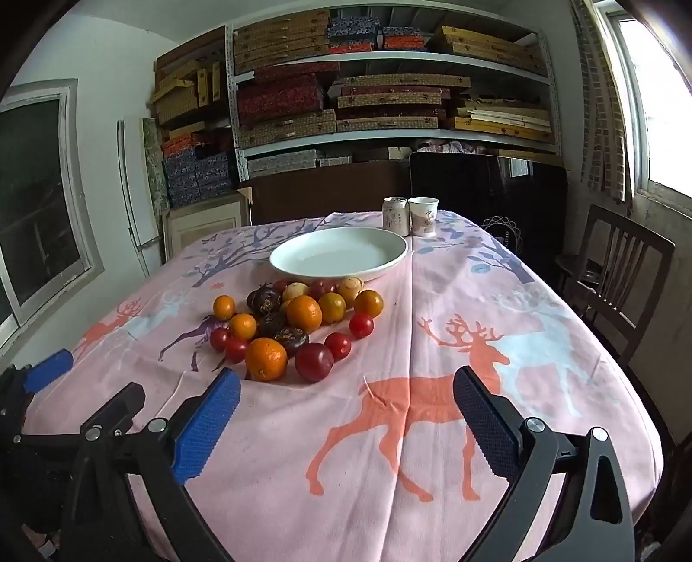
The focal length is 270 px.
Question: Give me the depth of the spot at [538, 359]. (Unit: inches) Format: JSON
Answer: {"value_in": 9.2}

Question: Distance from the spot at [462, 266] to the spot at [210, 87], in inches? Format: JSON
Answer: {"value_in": 68.4}

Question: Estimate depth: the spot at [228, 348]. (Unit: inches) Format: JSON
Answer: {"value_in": 11.3}

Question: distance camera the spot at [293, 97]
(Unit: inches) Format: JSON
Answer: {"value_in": 40.5}

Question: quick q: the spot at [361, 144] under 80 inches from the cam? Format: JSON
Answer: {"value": true}

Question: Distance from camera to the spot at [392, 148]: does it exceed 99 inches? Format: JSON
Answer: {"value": false}

